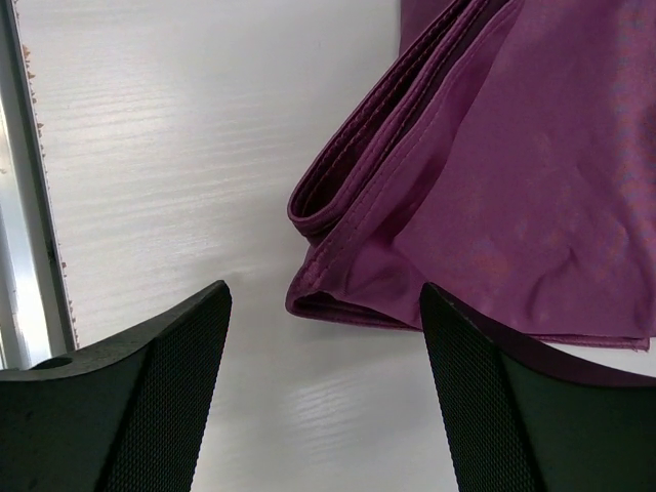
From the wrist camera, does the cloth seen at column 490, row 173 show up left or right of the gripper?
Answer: right
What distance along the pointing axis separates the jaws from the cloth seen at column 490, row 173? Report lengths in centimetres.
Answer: 7.0 cm
